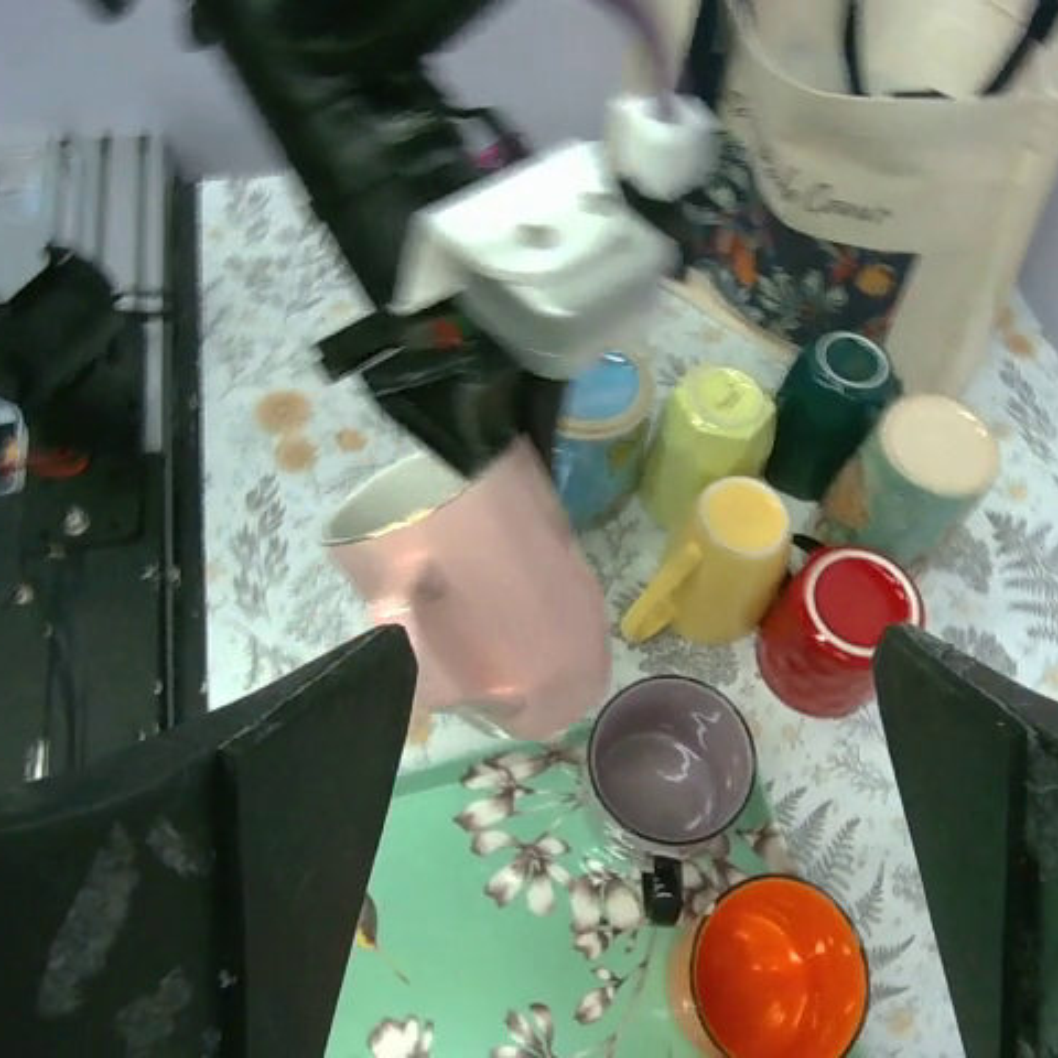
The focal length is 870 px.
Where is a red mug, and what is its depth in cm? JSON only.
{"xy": [823, 629], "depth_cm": 49.8}
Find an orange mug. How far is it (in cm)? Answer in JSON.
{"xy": [768, 970], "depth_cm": 46.2}
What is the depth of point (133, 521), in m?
0.56
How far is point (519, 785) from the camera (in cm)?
51.3
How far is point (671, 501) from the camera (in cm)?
58.9
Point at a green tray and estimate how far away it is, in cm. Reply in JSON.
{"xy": [503, 937], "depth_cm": 47.2}
